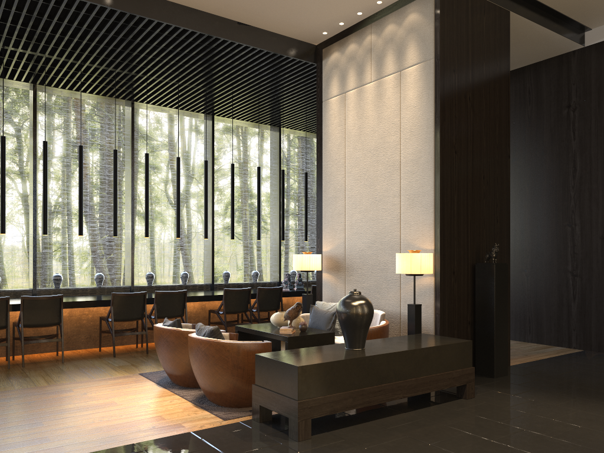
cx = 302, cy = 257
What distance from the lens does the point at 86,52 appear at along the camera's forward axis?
677 centimetres

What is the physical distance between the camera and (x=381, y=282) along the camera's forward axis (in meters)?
6.14

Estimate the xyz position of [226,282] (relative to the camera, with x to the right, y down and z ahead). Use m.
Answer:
(-1.45, 0.48, 10.06)

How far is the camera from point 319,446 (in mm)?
3499

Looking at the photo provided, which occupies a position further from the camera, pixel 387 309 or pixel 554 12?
pixel 554 12

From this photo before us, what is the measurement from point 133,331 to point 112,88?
154 inches

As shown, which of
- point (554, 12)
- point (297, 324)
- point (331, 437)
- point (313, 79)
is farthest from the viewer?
point (313, 79)

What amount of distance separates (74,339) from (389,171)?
4.80m

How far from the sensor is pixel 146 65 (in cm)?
729

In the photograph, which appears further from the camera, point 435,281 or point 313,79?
point 313,79

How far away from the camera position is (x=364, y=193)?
251 inches

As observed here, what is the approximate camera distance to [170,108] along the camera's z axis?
9289 mm

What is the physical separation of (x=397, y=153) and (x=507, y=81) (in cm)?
160

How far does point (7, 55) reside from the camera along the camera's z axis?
6.86 metres

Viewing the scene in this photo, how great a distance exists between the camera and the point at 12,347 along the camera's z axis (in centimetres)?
675

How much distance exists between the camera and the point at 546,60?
7633mm

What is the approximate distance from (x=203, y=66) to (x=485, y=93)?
12.4ft

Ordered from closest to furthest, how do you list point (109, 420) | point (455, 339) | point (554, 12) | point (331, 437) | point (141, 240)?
point (331, 437) → point (109, 420) → point (455, 339) → point (554, 12) → point (141, 240)

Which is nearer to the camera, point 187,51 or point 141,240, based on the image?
point 187,51

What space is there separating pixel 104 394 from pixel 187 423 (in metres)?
1.30

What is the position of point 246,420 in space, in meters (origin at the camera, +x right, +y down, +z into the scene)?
(-0.43, 1.27, 4.06)

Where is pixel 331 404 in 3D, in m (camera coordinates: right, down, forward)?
(0.21, 1.05, 3.75)

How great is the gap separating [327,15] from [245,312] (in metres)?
4.34
